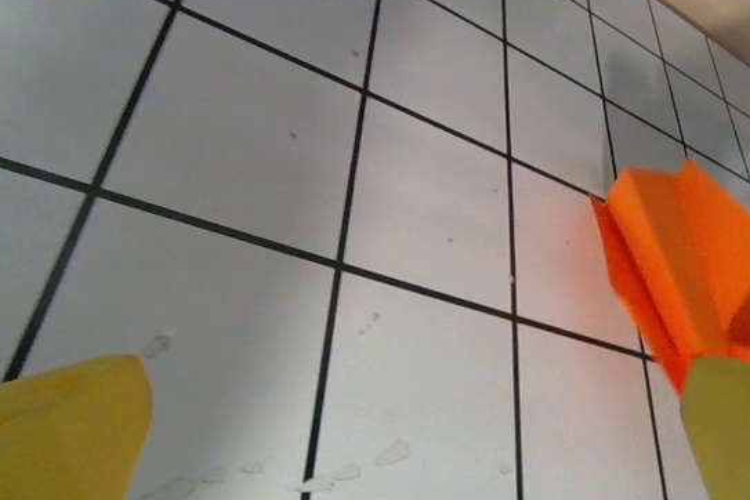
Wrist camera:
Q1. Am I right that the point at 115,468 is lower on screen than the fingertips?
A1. Yes

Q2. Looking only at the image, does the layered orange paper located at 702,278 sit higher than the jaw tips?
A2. Yes

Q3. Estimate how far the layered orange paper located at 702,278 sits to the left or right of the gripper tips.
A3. Right by 0.163 metres

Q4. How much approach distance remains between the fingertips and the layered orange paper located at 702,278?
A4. 0.181 metres

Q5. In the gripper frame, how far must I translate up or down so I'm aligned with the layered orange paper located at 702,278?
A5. Down by 0.109 metres

